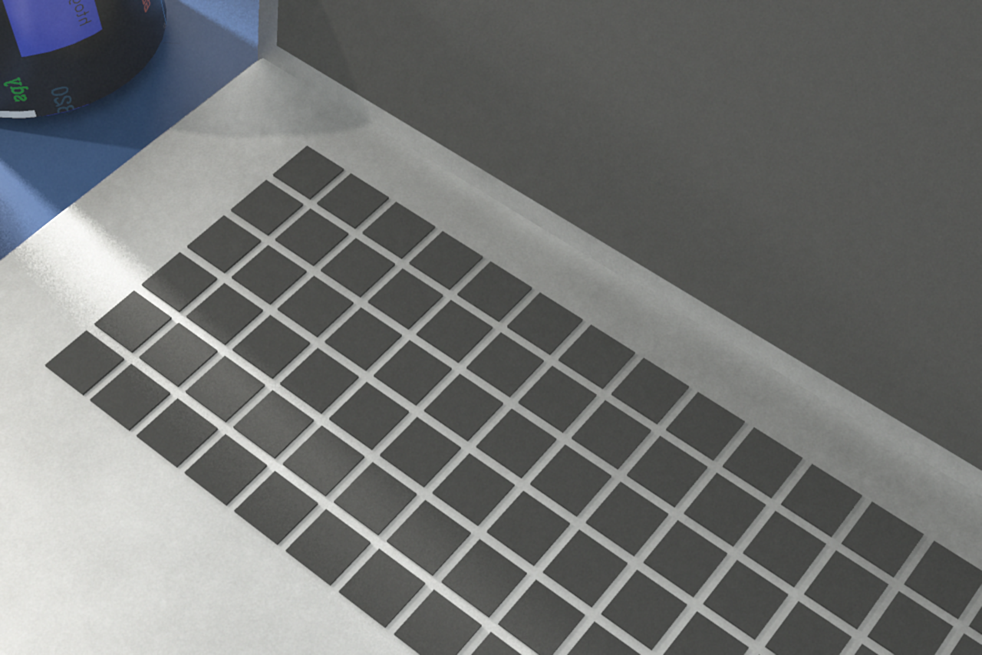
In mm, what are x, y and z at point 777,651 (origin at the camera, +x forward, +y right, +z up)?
(378, 73, -83)

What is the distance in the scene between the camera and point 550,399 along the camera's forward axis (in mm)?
422

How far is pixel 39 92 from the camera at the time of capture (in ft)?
1.60

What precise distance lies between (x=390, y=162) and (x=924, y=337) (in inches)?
7.05

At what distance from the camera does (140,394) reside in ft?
1.39

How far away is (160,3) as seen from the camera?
1.684ft

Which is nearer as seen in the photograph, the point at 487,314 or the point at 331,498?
the point at 331,498

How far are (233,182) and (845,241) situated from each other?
19.4 centimetres

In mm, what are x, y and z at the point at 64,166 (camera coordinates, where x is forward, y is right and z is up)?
(491, -141, 53)

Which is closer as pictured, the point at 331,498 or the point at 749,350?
the point at 331,498

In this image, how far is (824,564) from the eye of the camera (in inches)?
15.49

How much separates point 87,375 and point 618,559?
0.527ft

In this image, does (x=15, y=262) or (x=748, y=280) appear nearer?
(x=748, y=280)

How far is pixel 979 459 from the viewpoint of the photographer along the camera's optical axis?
1.311 ft

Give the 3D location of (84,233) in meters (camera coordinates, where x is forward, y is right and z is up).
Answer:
(0.458, -0.126, 0.029)

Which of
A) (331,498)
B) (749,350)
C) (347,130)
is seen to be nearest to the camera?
(331,498)

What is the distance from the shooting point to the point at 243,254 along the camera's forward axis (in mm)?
453

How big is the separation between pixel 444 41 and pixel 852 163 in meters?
0.13

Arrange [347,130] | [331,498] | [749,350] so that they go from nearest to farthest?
[331,498], [749,350], [347,130]

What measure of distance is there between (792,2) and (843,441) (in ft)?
0.41

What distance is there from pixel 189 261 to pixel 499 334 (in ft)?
0.32

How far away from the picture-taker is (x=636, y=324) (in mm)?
440

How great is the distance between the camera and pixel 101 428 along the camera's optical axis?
16.40 inches
